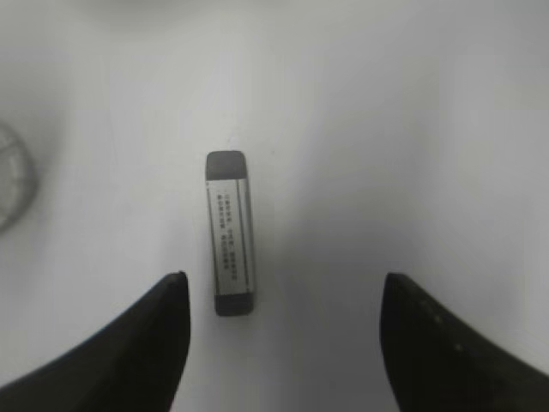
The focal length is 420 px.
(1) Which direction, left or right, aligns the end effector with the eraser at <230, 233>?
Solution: left
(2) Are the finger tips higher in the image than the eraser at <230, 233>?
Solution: no
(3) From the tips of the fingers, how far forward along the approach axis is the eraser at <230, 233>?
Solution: approx. 2 in
